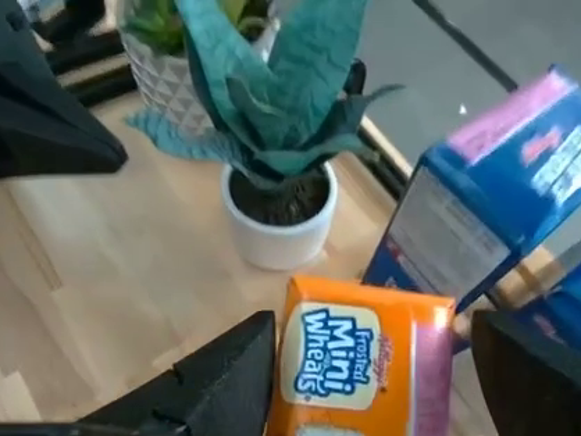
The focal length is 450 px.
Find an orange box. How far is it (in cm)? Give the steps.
Pixel: (363, 375)
Endpoints: (275, 386), (446, 408)
Size in the image = sqrt((446 - 275)^2 + (408 - 386)^2) = 172 px
Physical size: about 3.6 cm
Distance from the camera = focal length * physical size / size in the image = 450 * 3.6 / 172 = 9.4 cm
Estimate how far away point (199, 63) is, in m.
0.295
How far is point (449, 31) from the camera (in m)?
1.896
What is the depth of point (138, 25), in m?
0.355
